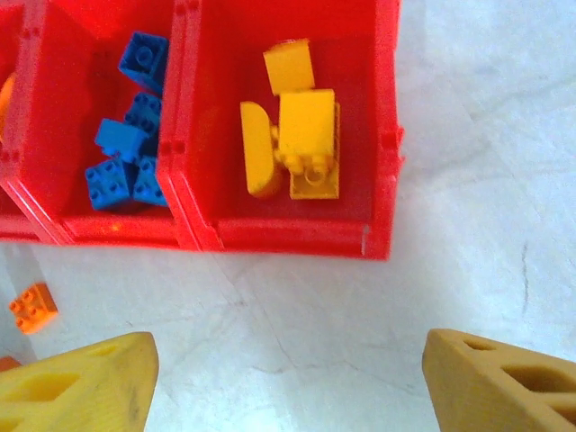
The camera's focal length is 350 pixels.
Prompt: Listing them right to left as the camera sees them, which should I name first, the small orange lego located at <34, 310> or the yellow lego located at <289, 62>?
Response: the yellow lego

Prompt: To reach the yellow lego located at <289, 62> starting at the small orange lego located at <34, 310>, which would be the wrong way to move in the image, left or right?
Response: left

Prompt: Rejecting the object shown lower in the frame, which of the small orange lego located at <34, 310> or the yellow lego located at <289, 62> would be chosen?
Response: the yellow lego

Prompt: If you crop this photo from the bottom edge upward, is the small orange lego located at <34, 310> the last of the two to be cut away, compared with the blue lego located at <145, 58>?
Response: no

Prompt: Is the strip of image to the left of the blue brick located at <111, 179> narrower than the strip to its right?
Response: yes

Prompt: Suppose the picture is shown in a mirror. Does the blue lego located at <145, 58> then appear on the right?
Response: yes

